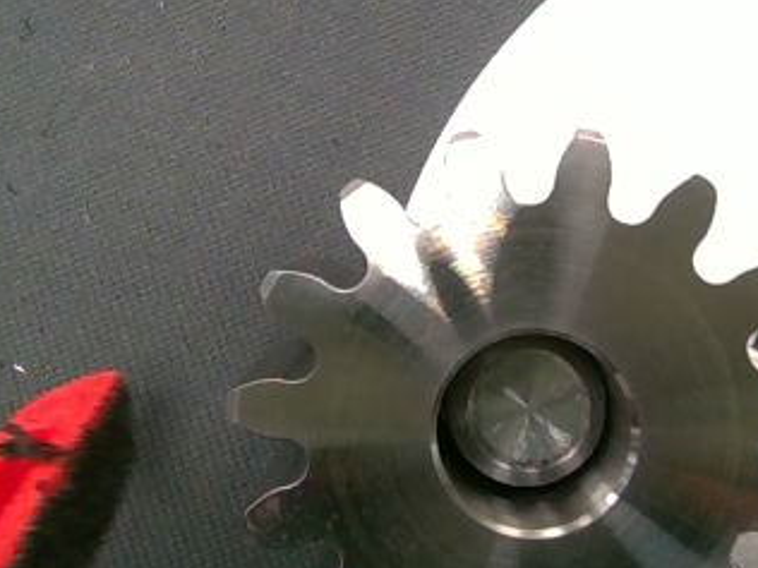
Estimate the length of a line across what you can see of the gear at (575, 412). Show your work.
Physical span: about 4.5 cm
Opposite edges: (295, 540), (753, 332)
Span in pixels = sqrt((753 - 295)^2 + (540 - 332)^2) = 503 px
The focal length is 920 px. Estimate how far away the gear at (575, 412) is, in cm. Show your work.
Distance = focal length * physical span / span in pixels = 920 * 4.5 / 503 = 8.2 cm
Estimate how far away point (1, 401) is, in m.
0.11
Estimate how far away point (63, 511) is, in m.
0.08
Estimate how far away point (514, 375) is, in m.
0.09
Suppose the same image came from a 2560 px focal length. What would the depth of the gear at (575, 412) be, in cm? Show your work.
Distance = focal length * physical span / span in pixels = 2560 * 4.5 / 503 = 22.9 cm
